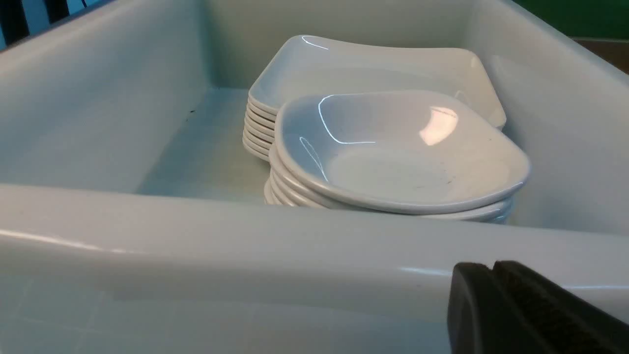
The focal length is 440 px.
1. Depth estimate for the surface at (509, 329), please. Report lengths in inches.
Depth: 3.4 in.
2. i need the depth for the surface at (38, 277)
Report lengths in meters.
Somewhere near 0.141 m.
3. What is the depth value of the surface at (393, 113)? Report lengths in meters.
About 0.278 m from the camera.
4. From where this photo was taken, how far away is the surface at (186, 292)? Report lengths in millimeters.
About 138 mm from the camera.
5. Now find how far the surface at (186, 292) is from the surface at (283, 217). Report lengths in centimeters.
roughly 3.8 cm
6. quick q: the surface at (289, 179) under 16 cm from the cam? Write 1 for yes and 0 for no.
0
